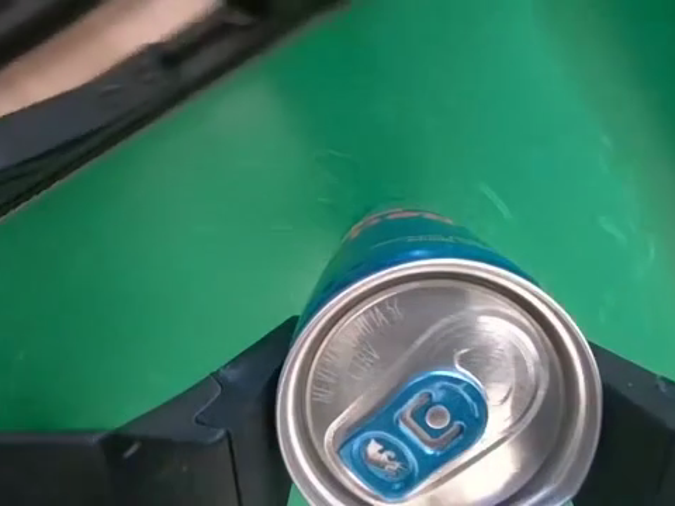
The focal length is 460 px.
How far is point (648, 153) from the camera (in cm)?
23.1
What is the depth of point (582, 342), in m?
0.073
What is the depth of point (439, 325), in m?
0.073
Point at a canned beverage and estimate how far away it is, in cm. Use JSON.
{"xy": [440, 391], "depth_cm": 7.1}
